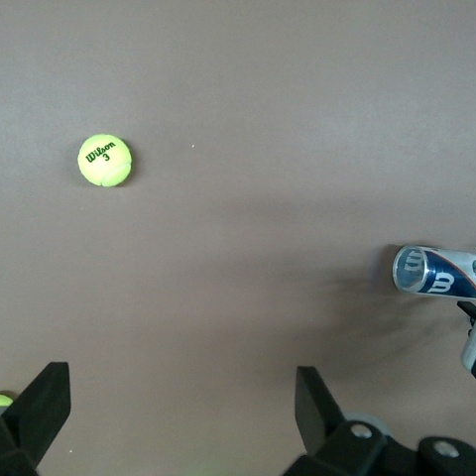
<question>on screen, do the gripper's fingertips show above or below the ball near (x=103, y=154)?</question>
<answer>below</answer>
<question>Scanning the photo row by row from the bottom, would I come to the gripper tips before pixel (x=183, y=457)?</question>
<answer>no</answer>
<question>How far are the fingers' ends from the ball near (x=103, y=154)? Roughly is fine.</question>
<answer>39 cm</answer>
